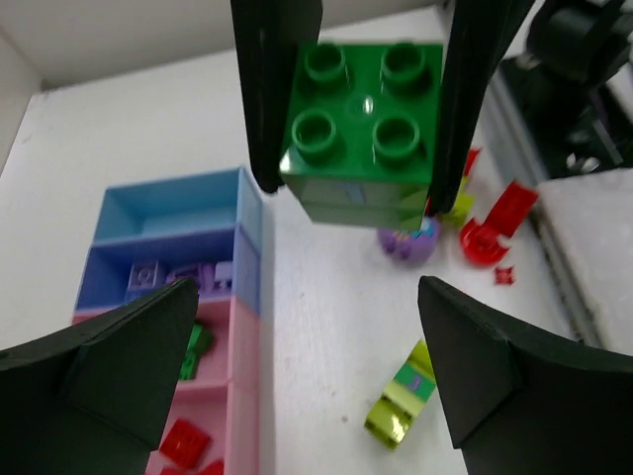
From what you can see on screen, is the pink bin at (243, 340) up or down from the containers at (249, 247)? Down
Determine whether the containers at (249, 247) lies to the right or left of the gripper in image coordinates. Left
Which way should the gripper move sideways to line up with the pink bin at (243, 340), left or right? Left
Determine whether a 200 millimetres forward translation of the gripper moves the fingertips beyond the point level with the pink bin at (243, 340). Yes
